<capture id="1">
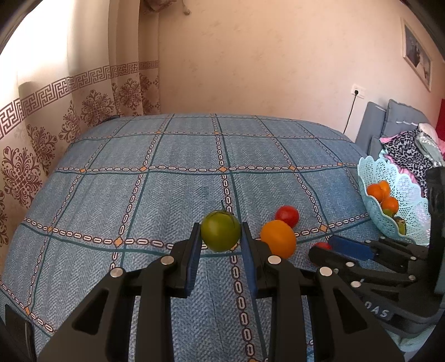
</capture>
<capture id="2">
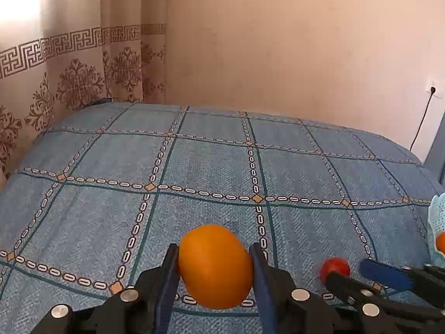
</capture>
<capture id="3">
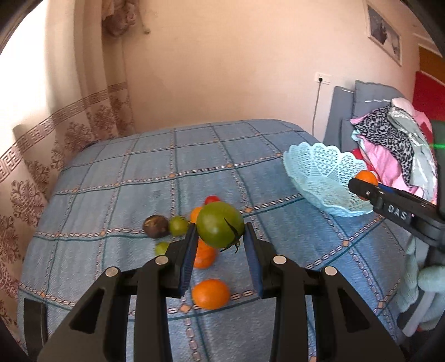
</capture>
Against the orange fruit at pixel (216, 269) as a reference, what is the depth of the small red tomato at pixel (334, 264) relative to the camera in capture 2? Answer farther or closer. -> farther
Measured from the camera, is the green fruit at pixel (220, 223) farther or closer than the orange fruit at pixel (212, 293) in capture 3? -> closer
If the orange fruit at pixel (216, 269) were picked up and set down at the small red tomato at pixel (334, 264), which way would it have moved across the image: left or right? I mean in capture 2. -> right
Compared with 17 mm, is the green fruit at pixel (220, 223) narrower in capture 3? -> no
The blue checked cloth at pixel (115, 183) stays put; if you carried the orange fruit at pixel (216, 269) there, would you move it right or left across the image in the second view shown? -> left
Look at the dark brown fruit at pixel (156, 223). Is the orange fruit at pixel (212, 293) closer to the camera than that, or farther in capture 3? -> closer
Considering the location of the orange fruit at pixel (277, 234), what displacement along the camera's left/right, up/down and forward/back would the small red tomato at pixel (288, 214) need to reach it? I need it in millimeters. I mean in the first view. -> 22 mm to the left, 14 mm down, 28 mm back
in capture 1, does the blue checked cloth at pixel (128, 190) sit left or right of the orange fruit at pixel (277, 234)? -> left
